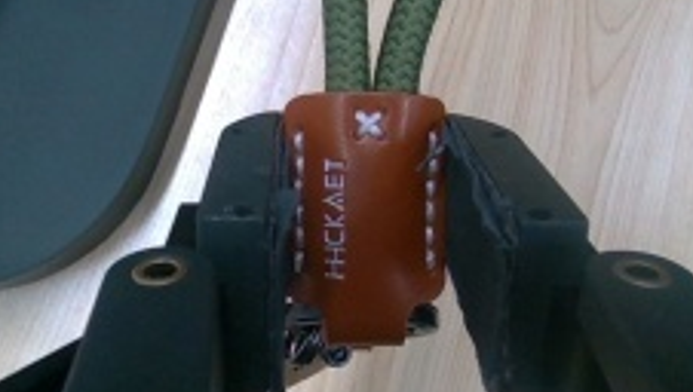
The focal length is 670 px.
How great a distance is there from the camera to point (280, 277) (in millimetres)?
84

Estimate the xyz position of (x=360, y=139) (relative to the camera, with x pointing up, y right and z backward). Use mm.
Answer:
(8, 2, -93)

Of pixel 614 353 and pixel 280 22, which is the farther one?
pixel 280 22

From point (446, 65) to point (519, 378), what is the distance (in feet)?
0.714

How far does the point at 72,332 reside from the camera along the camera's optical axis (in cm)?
25.5

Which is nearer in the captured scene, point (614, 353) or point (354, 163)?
point (614, 353)

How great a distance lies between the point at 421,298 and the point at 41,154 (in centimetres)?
21.7

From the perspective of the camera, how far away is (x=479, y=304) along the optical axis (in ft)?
0.286

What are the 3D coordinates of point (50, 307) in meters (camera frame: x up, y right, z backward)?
(-0.044, -0.116, -0.256)

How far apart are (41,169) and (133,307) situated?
221 millimetres

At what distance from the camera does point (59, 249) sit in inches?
9.24

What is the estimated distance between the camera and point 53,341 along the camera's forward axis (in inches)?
9.99

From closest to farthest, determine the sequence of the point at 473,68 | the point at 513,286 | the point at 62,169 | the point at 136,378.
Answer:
the point at 136,378, the point at 513,286, the point at 62,169, the point at 473,68

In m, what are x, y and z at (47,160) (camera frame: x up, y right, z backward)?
(0.014, -0.121, -0.264)

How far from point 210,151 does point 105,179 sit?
0.043 metres

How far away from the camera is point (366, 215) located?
9.4 centimetres

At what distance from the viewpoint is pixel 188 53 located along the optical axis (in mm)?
265

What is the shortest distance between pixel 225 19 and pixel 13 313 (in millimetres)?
146

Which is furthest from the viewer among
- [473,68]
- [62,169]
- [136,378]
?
[473,68]

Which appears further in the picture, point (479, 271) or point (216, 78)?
point (216, 78)

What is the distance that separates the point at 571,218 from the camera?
7.7cm

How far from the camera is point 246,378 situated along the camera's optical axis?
8.0 centimetres

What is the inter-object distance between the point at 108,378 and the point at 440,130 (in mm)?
60
